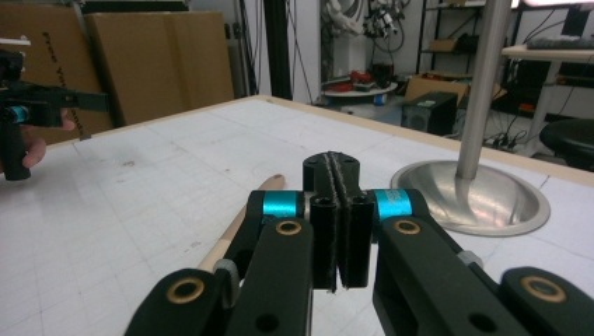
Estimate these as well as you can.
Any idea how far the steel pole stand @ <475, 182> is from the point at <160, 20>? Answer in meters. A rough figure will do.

1.9 m.

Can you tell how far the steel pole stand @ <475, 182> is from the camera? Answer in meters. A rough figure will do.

0.3 m.

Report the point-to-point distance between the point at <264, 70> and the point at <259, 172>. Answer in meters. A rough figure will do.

1.5 m.

